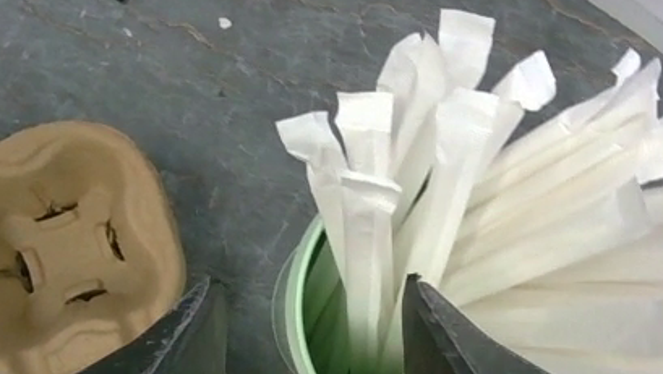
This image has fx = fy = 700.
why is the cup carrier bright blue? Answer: it's not blue, it's brown
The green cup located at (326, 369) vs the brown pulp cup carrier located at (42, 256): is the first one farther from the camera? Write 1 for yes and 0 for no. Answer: 0
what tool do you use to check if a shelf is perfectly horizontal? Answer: a spirit level
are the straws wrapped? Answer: yes, in white wrappers
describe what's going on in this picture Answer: a green cup holding white-wrapped straws stands on a dark grey surface, with more wrapped straws to the right. a brown molded cup carrier sits on the left. two dark gripper fingers reach in from the bottom edge.
